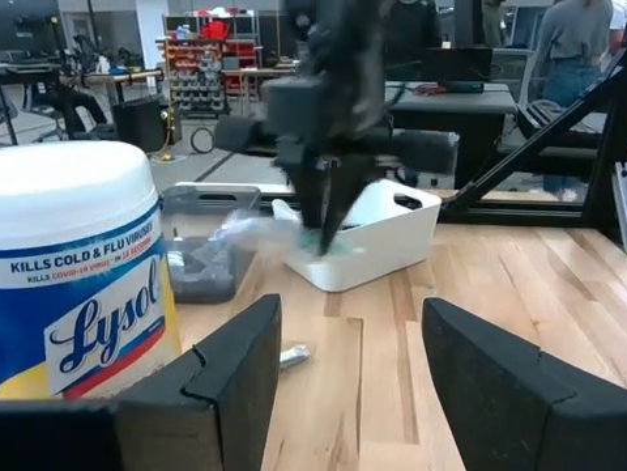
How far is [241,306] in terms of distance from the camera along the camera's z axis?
0.508 meters

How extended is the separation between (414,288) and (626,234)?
13.46 inches

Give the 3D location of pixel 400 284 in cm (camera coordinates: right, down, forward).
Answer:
(11.5, 6.5, 56.2)

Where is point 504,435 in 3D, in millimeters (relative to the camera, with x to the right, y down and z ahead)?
(32, 33, 69)

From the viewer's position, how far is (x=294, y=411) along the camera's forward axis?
1.192 ft

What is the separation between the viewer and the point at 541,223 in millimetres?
725

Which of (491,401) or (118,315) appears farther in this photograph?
(118,315)

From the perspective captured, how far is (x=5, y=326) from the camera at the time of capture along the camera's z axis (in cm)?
20.4

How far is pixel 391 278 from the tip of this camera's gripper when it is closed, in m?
0.478

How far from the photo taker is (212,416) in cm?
5.7

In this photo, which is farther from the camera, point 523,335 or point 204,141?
point 204,141

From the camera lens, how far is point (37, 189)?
7.50 inches

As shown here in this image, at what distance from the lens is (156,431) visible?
0.134ft

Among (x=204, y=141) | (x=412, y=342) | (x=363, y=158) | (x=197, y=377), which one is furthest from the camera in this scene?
(x=204, y=141)

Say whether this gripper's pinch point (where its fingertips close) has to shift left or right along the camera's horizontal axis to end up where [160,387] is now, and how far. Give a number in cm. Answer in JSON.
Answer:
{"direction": "left", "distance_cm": 3.3}

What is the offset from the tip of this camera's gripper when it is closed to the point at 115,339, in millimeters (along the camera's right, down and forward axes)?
(-118, 36, 119)

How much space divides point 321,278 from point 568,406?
1.526 ft

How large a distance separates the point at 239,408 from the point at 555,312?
20.65 inches

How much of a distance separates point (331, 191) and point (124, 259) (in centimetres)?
16.3

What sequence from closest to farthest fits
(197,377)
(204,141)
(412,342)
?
(197,377) < (412,342) < (204,141)

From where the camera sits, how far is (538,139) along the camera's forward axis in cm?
64.1

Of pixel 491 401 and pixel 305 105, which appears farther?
pixel 305 105

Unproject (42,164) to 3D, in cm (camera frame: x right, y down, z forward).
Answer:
(-13.9, -3.6, 21.5)

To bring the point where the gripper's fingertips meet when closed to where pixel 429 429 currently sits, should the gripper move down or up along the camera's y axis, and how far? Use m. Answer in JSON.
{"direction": "down", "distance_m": 0.140}

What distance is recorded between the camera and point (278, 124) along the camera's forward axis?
287 mm

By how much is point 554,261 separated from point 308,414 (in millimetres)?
457

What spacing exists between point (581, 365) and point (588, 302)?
13.5 centimetres
